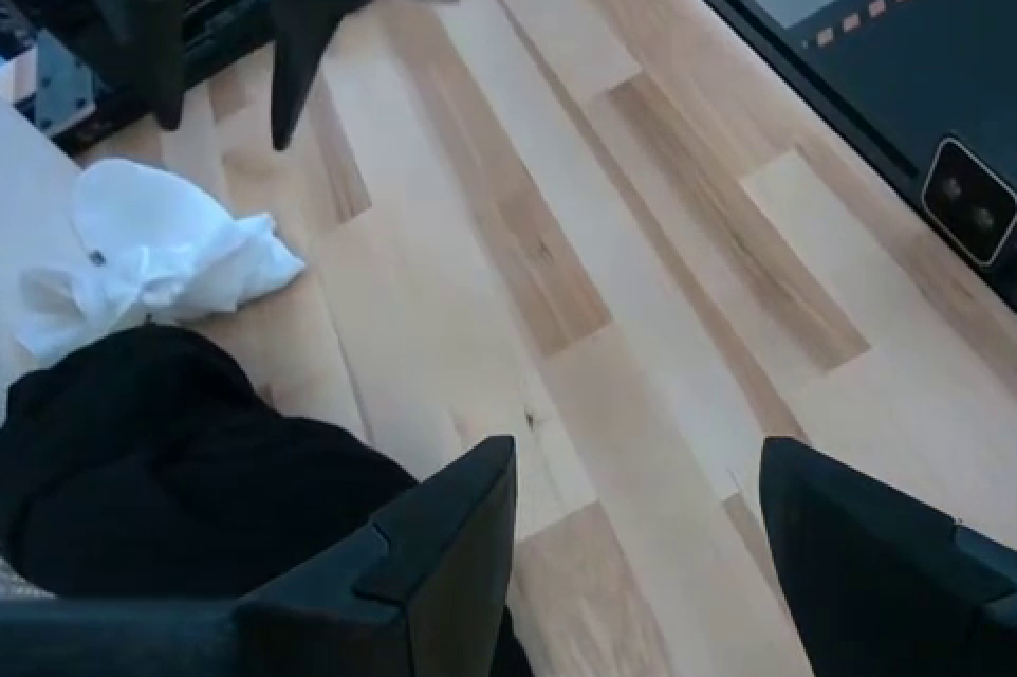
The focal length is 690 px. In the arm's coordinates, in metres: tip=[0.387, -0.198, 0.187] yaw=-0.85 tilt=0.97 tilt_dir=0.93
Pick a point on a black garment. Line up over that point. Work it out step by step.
Black garment: at (155, 483)
Going straight down, the gripper lands at: (753, 658)
Error right in the image ≈ -0.201 m
Error up in the image ≈ 0.055 m
Image right, in the arm's axes = (cos(yaw), sin(yaw)) = (cos(-0.85), sin(-0.85)) = (0.660, -0.751)
Image up, in the arm's axes = (-sin(yaw), cos(yaw)) = (0.751, 0.660)
Move = error right × image right + error up × image up = -0.201 × (0.660, -0.751) + 0.055 × (0.751, 0.660) = (-0.091, 0.187) m
New position = tip + move = (0.387, -0.198) + (-0.091, 0.187) = (0.296, -0.011) m
Distance to move = √((-0.091)² + 0.187²) = 0.208 m
Lined up before moving (within 0.02 m)? 0.208 ≥ 0.02, so no
